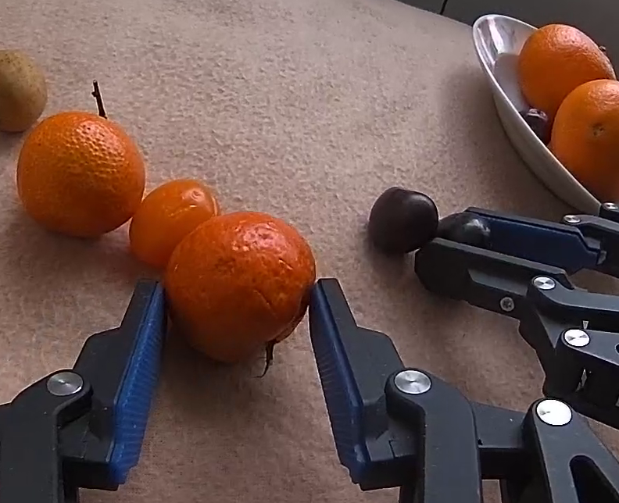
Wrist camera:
Is the separation between the spot at pixel [248, 7] and the camera under 4 inches?
a. Yes
b. No
b.

Is the separation between the spot at pixel [502, 20] and the camera under 7 inches?
a. Yes
b. No
b.

Is the separation between the spot at pixel [189, 443] and the camera under 3.5 inches?
a. Yes
b. No
b.

Is the separation between the spot at pixel [583, 356] and the camera under 7.6 inches?
a. No
b. Yes
b.

Is the separation between the spot at pixel [492, 308] and the camera under 3 inches?
a. Yes
b. No
b.

Is the separation between the spot at pixel [17, 275] and the camera under 10 inches?
a. Yes
b. No
a.

The spot at pixel [330, 283] is how far from the camera?
a. 9 inches
b. 5 inches
b.

What's the length of the vector from the spot at pixel [502, 20] to the spot at pixel [583, 356]?
a. 10 inches
b. 22 inches
c. 5 inches
d. 49 inches
a.

